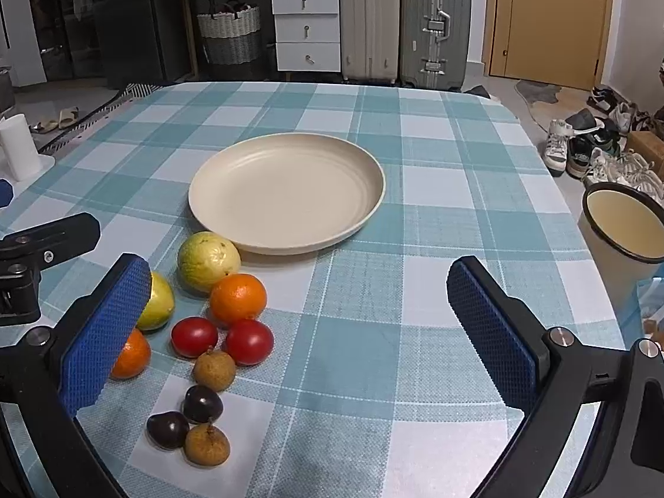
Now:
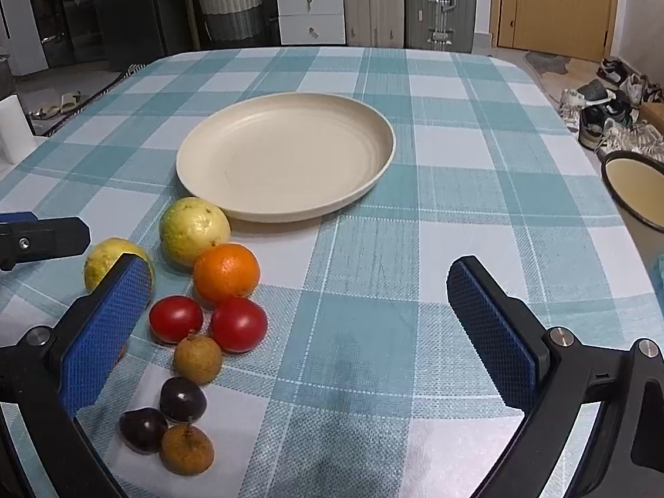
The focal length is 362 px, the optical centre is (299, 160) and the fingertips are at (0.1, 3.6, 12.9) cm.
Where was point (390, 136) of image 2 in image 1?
[381, 177]
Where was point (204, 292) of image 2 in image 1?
[219, 315]
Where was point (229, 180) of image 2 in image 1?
[236, 214]
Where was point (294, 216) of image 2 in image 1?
[295, 250]
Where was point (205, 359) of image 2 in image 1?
[222, 370]
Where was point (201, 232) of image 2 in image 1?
[217, 263]
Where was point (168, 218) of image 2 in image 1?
[187, 250]
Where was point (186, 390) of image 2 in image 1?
[206, 396]
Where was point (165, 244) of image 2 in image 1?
[184, 272]
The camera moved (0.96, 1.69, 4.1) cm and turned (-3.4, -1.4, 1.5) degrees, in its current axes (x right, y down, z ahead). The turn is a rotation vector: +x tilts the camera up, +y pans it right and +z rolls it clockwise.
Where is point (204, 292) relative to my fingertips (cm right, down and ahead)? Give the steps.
Match in image 1: (219, 315)
Lens distortion: noticeable, but triangulation still works here
Corrected for the turn = (219, 315) rotated by (3.4, 1.4, -1.5) degrees = (234, 291)
Parallax in x = 234 - 204 = 30 px
Pixels from centre = 234 - 299 = -65 px
Depth = (focal length · move right - pixels from centre · move ahead) / parallax = (362 · 0.96 - (-65) · 4.1) / 30 = (347.52 - (-266.5)) / 30 = 614.02 / 30 = 20.5 cm
Right of the camera ≈ -5.8 cm
Down from the camera ≈ 8.0 cm
Offset = (right, down, depth) - fingertips = (-5.8, 8.0, 20.5) - (0.1, 3.6, 12.9) = (-5.9, 4.4, 7.6) cm
Is that point where the fingertips would close? no
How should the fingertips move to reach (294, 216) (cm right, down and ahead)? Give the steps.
Match in image 1: (295, 250)
Lens distortion: small
Corrected for the turn = (295, 250) rotated by (3.4, 1.4, -1.5) degrees = (306, 227)
Parallax in x = 306 - 294 = 12 px
Pixels from centre = 306 - 299 = 7 px
Depth = (focal length · move right - pixels from centre · move ahead) / parallax = (362 · 0.96 - 7 · 4.1) / 12 = (347.52 - 28.7) / 12 = 318.82 / 12 = 26.6 cm
Right of the camera = (x - centre x) · depth / focal length = (294 - 299) · 26.6 / 362 = -0.4 cm
Down from the camera = (y - centre y) · depth / focal length = (216 - 160) · 26.6 / 362 = 4.1 cm
Offset = (right, down, depth) - fingertips = (-0.4, 4.1, 26.6) - (0.1, 3.6, 12.9) = (-0.5, 0.5, 13.7) cm
Is that point where the fingertips would close? no
